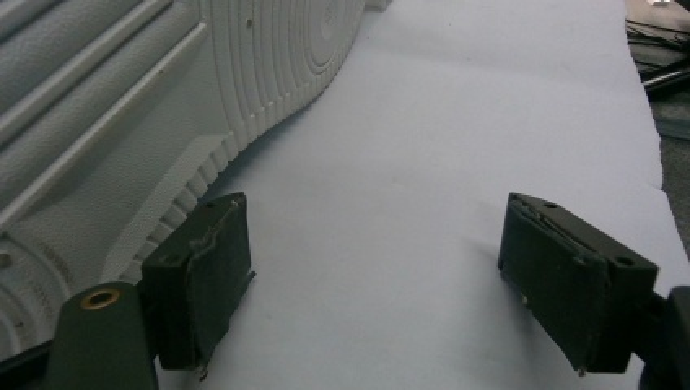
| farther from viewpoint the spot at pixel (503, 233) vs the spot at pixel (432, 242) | the spot at pixel (432, 242) |
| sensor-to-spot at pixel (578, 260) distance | 6.5 centimeters |
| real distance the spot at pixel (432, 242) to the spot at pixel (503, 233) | 2.8 centimeters |
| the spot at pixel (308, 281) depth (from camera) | 10.8 centimeters |
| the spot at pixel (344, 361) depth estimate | 9.4 centimeters |
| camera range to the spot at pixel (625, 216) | 11.8 centimeters |
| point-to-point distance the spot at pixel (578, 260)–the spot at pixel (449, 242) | 5.1 centimeters |
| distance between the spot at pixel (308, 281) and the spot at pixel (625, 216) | 10.8 centimeters |
